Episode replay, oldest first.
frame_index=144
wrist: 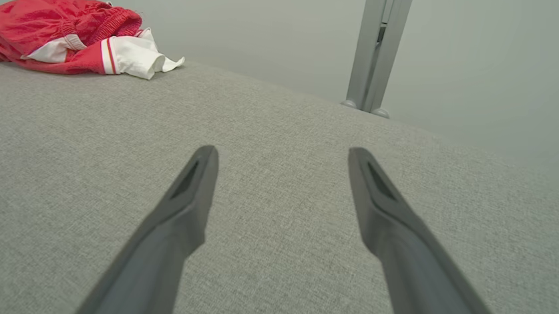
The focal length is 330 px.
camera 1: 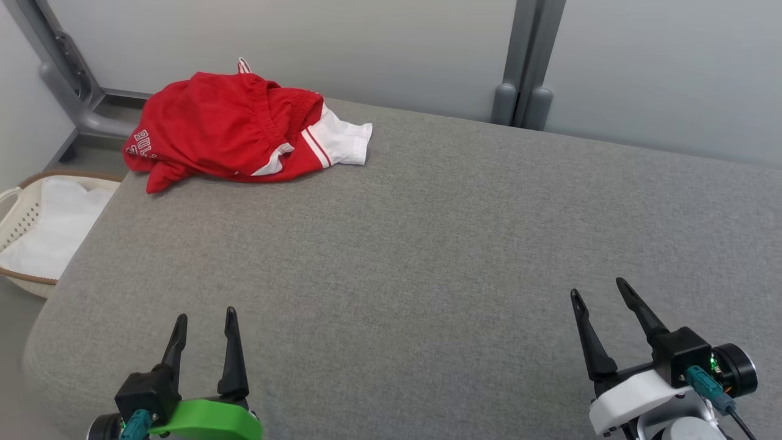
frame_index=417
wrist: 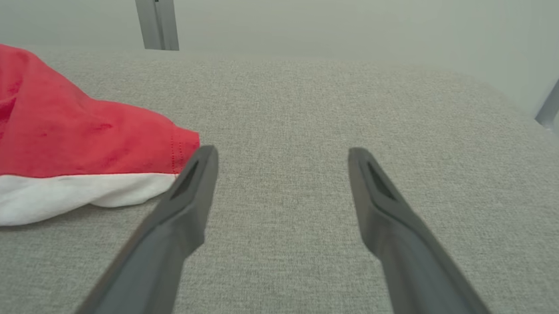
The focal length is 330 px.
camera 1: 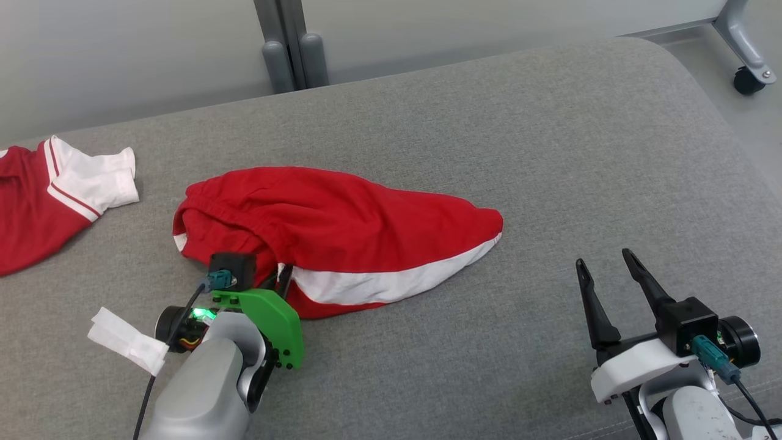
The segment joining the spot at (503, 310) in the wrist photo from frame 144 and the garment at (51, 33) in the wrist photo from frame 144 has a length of 535 mm.
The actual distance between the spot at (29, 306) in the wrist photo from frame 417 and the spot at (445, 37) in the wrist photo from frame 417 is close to 823 mm.
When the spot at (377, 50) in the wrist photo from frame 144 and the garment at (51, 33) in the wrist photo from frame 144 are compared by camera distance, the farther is the spot at (377, 50) in the wrist photo from frame 144.
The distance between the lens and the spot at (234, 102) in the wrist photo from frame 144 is 392 mm.
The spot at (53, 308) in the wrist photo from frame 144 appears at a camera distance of 190 mm.
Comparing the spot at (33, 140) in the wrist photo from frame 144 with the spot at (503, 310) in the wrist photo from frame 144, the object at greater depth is the spot at (33, 140) in the wrist photo from frame 144.
